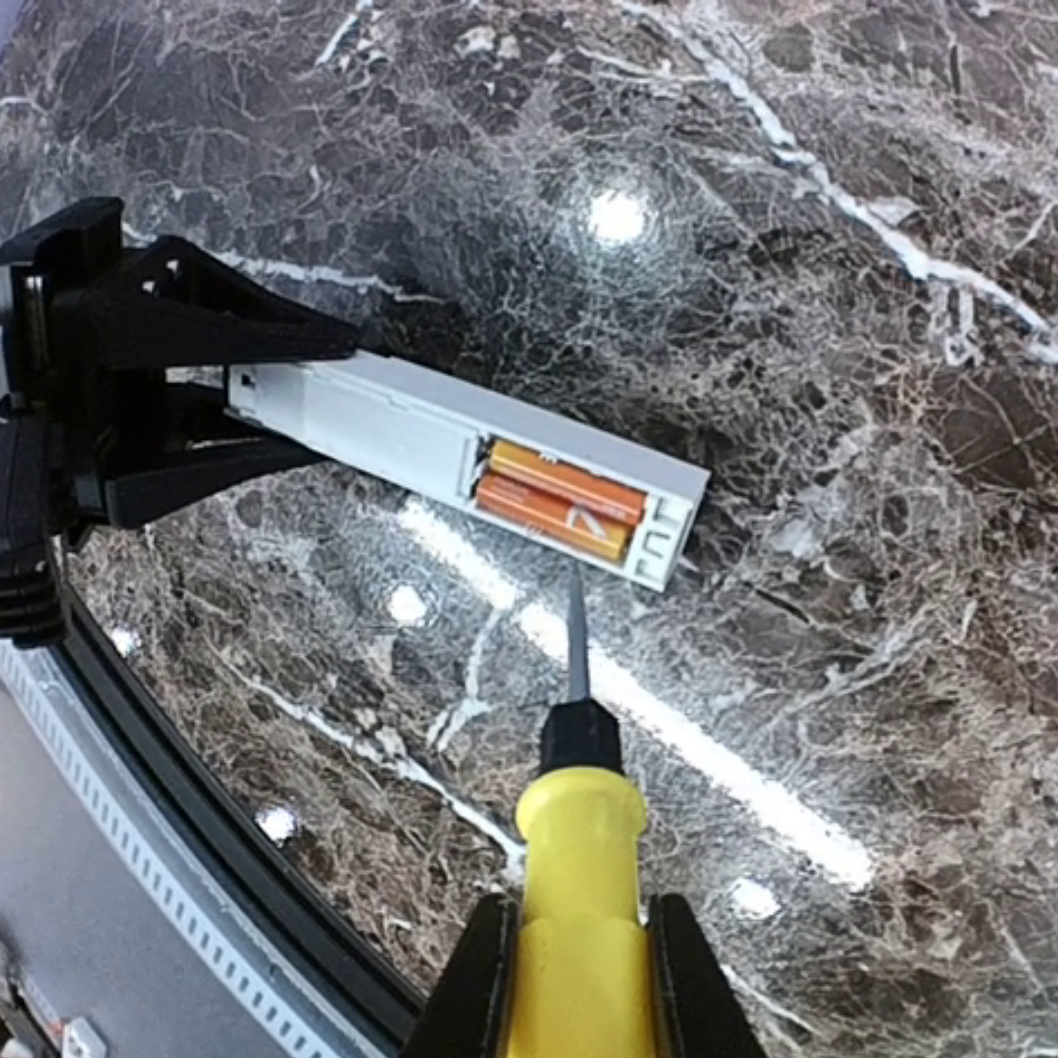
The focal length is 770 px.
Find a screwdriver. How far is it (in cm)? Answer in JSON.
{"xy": [584, 960], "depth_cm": 7.6}
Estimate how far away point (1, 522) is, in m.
0.122
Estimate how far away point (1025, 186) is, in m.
0.169
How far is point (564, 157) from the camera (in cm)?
22.3
